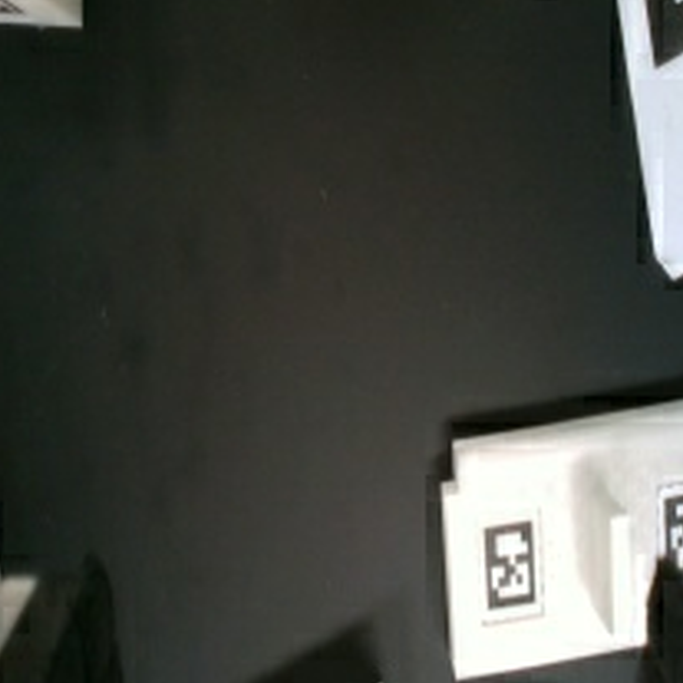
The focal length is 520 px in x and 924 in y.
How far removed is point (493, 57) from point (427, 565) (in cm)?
12.6

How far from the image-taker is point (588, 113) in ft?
0.712

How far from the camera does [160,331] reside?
226 millimetres

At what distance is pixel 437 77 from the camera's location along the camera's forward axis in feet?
0.713

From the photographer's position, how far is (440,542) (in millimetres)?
230

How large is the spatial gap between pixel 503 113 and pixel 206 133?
125 mm

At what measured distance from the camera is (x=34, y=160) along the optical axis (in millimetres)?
223

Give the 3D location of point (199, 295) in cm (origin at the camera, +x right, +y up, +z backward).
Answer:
(-6.1, 1.1, -22.5)

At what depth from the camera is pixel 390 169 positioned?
0.220 m

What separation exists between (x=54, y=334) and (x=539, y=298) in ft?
0.683

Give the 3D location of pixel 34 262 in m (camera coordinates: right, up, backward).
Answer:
(-0.131, 0.019, -0.225)

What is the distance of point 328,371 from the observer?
226 mm

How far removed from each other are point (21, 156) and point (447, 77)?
180mm

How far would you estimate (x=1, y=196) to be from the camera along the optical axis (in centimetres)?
22.4

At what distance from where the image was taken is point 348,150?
220mm

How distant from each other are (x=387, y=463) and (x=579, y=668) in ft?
0.329

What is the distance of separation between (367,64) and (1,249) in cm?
16.2

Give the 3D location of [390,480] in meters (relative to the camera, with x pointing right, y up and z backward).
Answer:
(0.022, -0.034, -0.228)
